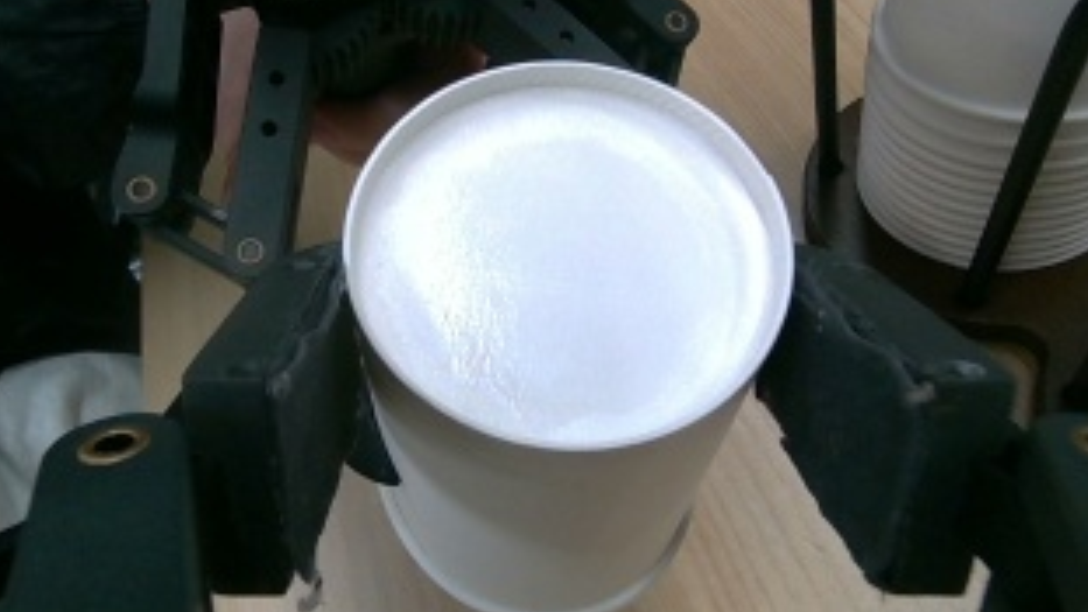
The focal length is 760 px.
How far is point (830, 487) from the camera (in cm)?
8.3
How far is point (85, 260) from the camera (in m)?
0.361
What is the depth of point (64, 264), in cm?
35.2
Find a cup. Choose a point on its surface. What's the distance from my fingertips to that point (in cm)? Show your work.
Where the fingertips would meet: at (558, 302), depth ~ 11.2 cm
Cup: at (568, 243), depth ~ 9.1 cm
Ahead = object depth - fingertip depth = 9.1 - 11.2 = -2.1 cm
Right of the fingertips ~ 0.0 cm
Down from the fingertips ~ -0.8 cm
Total distance = sqrt(ahead**2 + right**2 + down**2) = sqrt((-2.1)**2 + 0.0**2 + (-0.8)**2) = 2.2 cm
